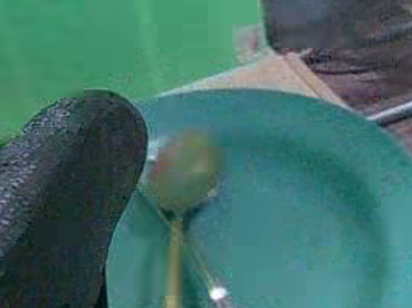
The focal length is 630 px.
Which object has the greater depth, the spot at pixel (377, 221) or the spot at pixel (150, 20)?
Answer:
the spot at pixel (150, 20)
Which object has the greater depth, the spot at pixel (233, 163) or the spot at pixel (166, 13)?
Answer:
the spot at pixel (166, 13)
Which object has the greater depth, the gold spoon at (174, 203) or the spot at pixel (214, 31)?
Answer:
the spot at pixel (214, 31)
Which object has the greater depth, the spot at pixel (237, 242) or the spot at pixel (72, 0)?
Answer:
the spot at pixel (72, 0)
Taking depth into account, what's the distance between the spot at pixel (214, 31) and the gold spoon at (174, 203), in m? Round it.
Answer:
~0.16m
